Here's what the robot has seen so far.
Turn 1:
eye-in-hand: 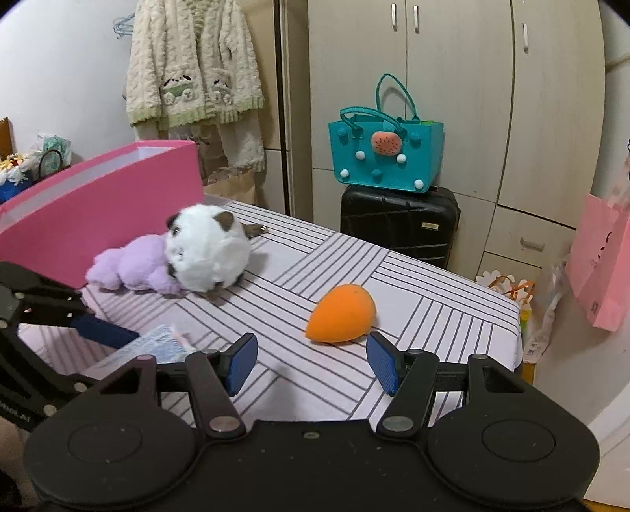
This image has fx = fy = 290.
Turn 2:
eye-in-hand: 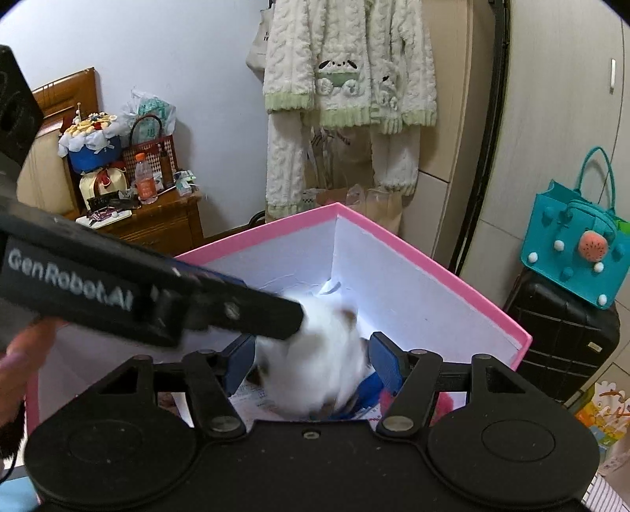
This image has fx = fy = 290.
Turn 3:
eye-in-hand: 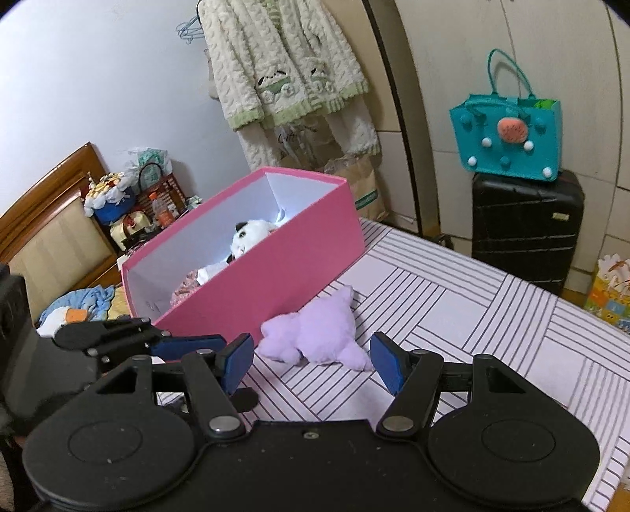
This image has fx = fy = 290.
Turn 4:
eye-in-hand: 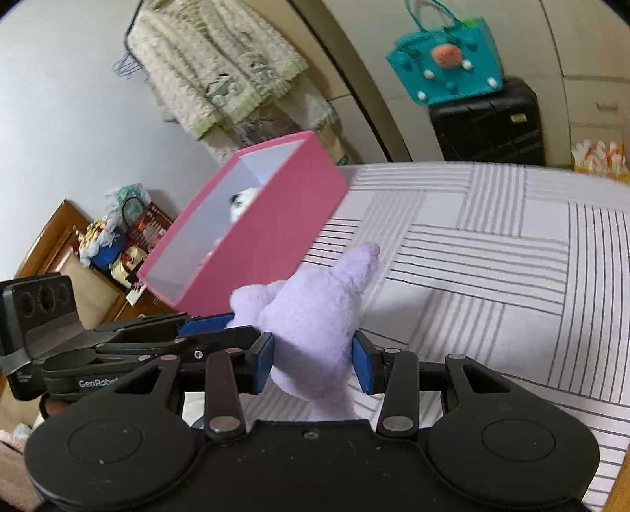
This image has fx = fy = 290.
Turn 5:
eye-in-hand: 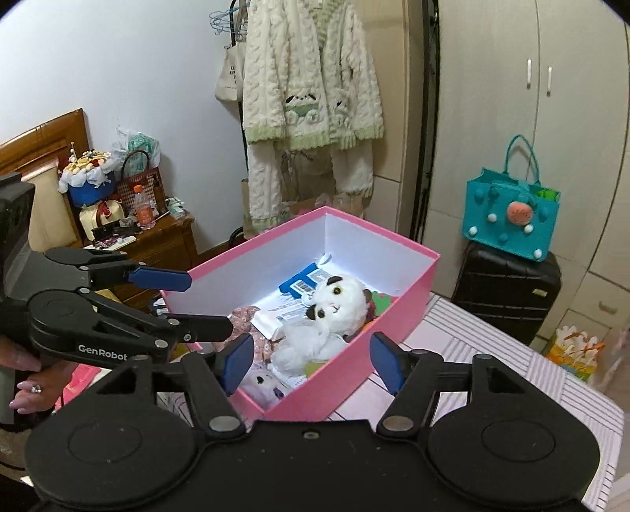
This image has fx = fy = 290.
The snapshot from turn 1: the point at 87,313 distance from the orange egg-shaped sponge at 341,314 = 186 millimetres
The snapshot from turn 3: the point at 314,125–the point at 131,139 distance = 908 millimetres
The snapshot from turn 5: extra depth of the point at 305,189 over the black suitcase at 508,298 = 699 millimetres
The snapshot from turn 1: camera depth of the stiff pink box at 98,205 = 256 millimetres
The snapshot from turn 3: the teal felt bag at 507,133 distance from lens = 535 millimetres
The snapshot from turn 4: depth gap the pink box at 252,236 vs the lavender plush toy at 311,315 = 180 millimetres
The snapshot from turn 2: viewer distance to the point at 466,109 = 767 millimetres
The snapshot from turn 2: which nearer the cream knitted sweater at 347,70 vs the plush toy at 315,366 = The plush toy
